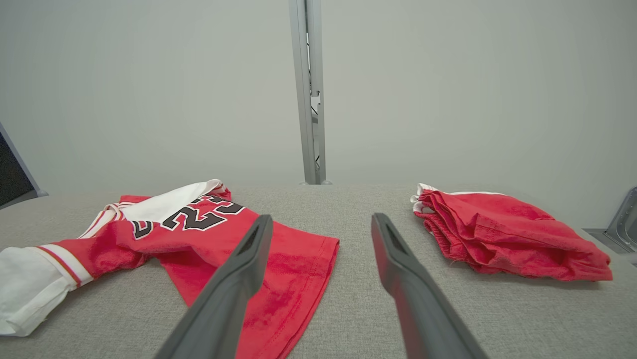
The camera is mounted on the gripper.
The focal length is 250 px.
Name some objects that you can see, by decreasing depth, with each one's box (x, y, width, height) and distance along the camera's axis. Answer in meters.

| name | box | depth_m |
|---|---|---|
| red jersey | [31, 180, 308, 178] | 0.260 |
| folded red cloth | [412, 183, 201, 98] | 0.225 |

